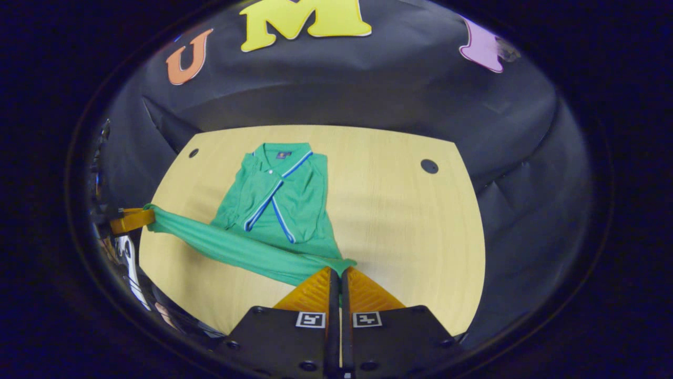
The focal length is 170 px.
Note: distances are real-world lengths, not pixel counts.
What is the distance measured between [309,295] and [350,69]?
476 millimetres

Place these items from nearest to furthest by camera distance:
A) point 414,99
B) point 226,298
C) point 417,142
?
1. point 226,298
2. point 414,99
3. point 417,142

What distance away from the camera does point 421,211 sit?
34.0 centimetres

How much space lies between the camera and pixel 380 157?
0.431m

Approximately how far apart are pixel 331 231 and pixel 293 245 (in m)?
0.080

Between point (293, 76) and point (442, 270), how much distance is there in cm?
63.1

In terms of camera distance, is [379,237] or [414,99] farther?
[414,99]

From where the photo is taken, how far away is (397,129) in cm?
48.6

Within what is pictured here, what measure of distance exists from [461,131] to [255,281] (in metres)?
0.729

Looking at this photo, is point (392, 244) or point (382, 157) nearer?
point (392, 244)

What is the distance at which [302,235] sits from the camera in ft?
1.008

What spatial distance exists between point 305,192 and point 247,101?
0.407 meters

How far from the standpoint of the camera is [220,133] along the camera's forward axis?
0.540 m

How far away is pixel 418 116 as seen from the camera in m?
0.413

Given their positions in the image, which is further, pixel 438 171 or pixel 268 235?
pixel 438 171

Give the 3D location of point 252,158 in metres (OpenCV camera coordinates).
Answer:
(-0.245, -0.119, 0.433)

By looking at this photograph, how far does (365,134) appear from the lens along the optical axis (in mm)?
487

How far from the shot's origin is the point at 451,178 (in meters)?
0.389

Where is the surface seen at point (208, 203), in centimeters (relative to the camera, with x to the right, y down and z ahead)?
(-35.0, 2.7, 35.8)

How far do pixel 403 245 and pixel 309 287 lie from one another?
9.91 inches

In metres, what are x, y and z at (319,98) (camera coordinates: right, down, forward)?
(-0.050, -0.310, 0.408)

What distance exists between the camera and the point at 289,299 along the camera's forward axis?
3.29 inches

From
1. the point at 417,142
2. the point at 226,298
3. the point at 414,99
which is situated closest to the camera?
the point at 226,298
